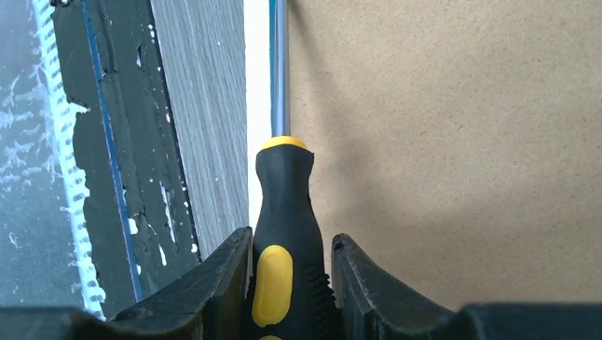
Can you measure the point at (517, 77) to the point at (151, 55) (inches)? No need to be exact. 8
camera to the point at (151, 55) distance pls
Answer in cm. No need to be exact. 26
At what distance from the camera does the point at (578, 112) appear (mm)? 134
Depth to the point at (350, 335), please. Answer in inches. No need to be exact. 4
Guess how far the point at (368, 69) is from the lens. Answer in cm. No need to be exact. 17
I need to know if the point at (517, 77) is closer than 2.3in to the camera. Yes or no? No
